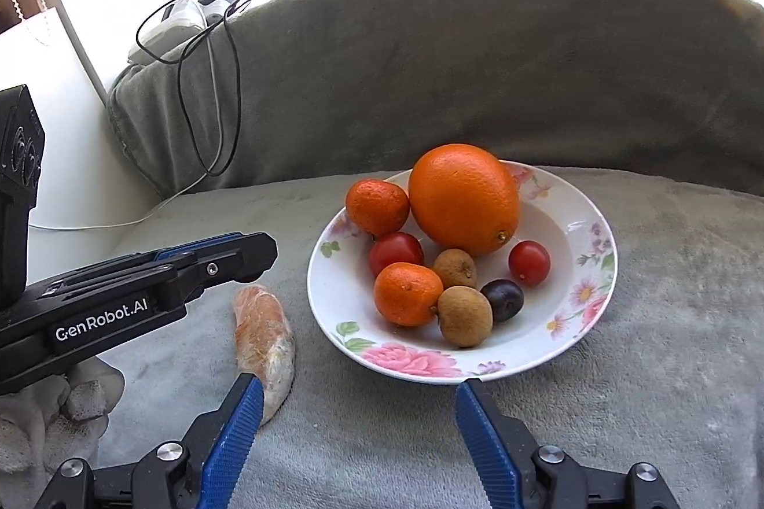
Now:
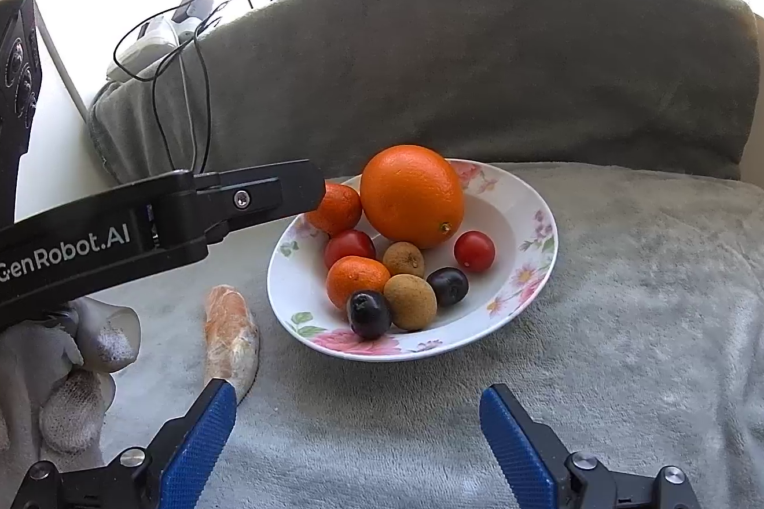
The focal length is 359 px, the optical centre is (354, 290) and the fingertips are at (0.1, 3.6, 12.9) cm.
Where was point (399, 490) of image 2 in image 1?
out of view
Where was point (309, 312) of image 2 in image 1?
[355, 322]
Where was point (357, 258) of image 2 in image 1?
[408, 265]
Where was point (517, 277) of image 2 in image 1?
[576, 295]
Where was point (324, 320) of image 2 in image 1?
[372, 332]
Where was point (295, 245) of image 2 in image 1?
[336, 245]
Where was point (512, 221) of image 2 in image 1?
[568, 232]
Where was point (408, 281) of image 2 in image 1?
[467, 294]
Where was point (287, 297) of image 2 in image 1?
[330, 304]
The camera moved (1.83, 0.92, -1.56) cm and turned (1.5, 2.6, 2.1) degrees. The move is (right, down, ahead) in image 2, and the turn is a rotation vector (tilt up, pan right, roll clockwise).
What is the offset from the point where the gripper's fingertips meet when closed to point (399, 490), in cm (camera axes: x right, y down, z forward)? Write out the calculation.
Match in image 1: out of view, so can't triangulate
Depth by eye ~ 13.7 cm
Right of the camera ~ 1.9 cm
Down from the camera ~ 8.7 cm
Offset = (right, down, depth) - fingertips = (1.9, 8.7, 13.7) - (0.1, 3.6, 12.9) = (1.8, 5.1, 0.8) cm
Between the fingers? no
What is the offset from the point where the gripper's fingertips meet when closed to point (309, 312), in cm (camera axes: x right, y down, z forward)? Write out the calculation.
Match in image 1: (355, 322)
Lens distortion: small
With the camera's turn undone = (355, 322) rotated by (-1.5, -2.6, -2.1) degrees = (340, 332)
Shift in x = 340 - 309 = 31 px
Pixels from centre = 340 - 354 = -14 px
Depth = (focal length * move right - pixels from centre * move ahead) / shift = (359 * 1.83 - (-14) * (-1.56)) / 31 = (656.97 - 21.84) / 31 = 635.13 / 31 = 20.5 cm
Right of the camera = (x - centre x) * depth / focal length = (309 - 354) * 20.5 / 359 = -2.6 cm
Down from the camera = (y - centre y) * depth / focal length = (312 - 290) * 20.5 / 359 = 1.3 cm
Offset = (right, down, depth) - fingertips = (-2.6, 1.3, 20.5) - (0.1, 3.6, 12.9) = (-2.7, -2.3, 7.6) cm
Between the fingers? no
